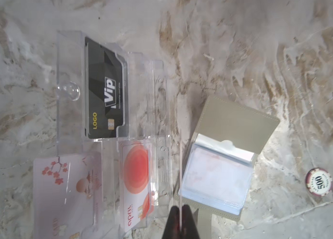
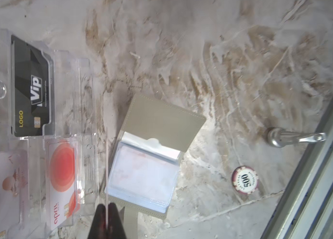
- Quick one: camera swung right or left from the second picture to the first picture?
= left
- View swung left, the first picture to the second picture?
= no
